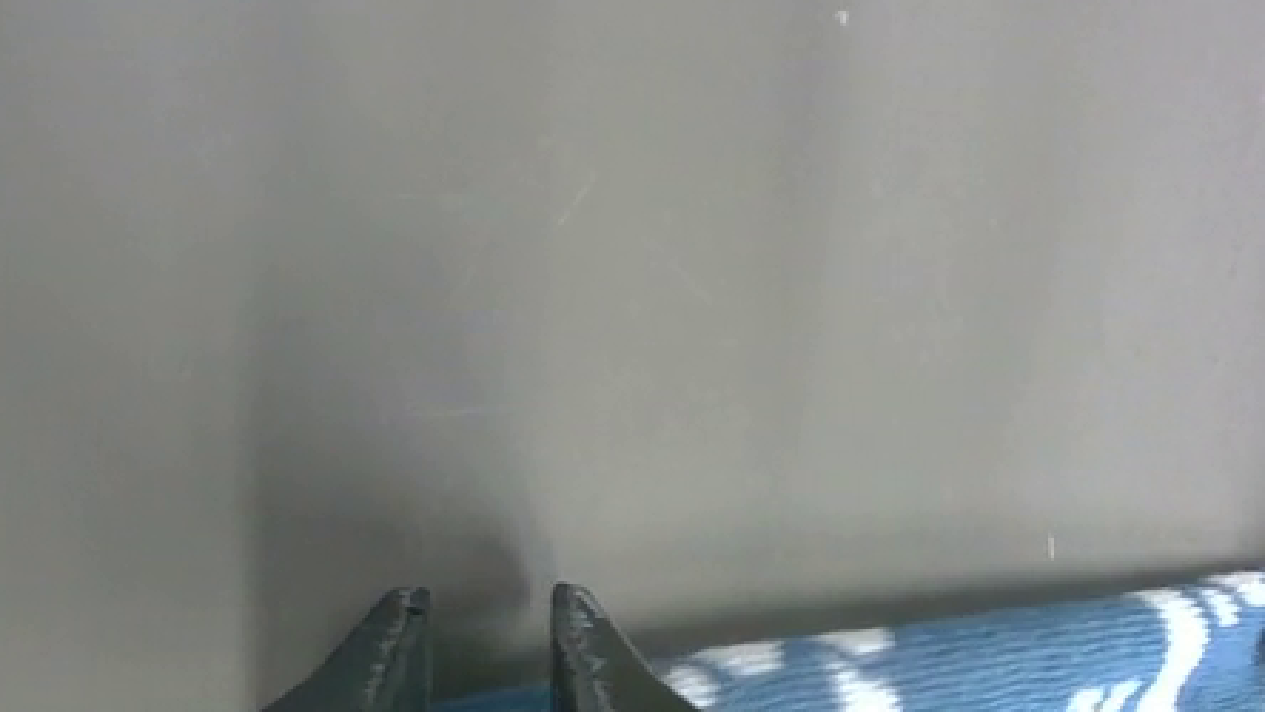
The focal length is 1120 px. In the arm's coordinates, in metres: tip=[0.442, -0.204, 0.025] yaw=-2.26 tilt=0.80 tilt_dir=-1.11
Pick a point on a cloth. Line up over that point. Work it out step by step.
Cloth: at (1135, 710)
Where the gripper would land: (465, 602)
Error right in the image ≈ 0.122 m
Error up in the image ≈ -0.030 m
Image right, in the arm's axes = (cos(yaw), sin(yaw)) = (cos(-2.26), sin(-2.26)) = (-0.636, -0.772)
Image up, in the arm's axes = (-sin(yaw), cos(yaw)) = (0.772, -0.636)
Move = error right × image right + error up × image up = 0.122 × (-0.636, -0.772) + (-0.030) × (0.772, -0.636) = (-0.101, -0.075) m
Target = tip + move = (0.442, -0.204) + (-0.101, -0.075) = (0.341, -0.279) m
Distance to move = √((-0.101)² + (-0.075)²) = 0.126 m
Lined up before the move (within 0.02 m)? 0.126 ≥ 0.02, so no
